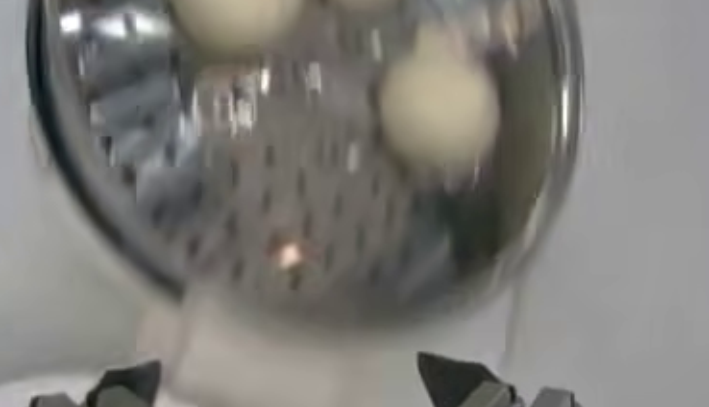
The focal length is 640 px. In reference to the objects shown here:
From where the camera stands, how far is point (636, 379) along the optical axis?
0.506 meters

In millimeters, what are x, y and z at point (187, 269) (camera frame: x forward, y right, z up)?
(307, -84, -33)

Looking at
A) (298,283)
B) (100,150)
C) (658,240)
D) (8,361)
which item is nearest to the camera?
(100,150)

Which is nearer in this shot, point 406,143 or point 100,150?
point 100,150

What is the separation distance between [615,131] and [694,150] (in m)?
0.080

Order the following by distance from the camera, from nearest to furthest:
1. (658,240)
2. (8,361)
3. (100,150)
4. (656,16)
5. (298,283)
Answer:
(100,150) → (298,283) → (8,361) → (658,240) → (656,16)

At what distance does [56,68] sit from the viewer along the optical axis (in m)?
0.275

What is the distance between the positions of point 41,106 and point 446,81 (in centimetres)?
22.4

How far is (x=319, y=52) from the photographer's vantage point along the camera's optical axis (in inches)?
14.90

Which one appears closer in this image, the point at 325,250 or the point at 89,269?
the point at 325,250

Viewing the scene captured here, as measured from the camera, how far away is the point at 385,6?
0.406m

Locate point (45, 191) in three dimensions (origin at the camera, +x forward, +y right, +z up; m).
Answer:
(0.418, -0.216, 0.009)

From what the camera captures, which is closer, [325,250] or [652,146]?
[325,250]

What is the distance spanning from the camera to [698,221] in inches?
20.90

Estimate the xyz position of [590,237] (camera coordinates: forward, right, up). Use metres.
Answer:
(0.598, 0.207, -0.031)

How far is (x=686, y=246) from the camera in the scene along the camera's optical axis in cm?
52.8

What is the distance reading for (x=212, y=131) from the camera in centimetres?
33.7

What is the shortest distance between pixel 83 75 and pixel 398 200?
0.642ft

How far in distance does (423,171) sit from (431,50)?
74 millimetres

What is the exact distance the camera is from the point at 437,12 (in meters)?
0.422

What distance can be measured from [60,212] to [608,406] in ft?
1.436

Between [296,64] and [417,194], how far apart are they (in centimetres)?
10.9

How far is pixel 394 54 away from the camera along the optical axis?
40.6 cm
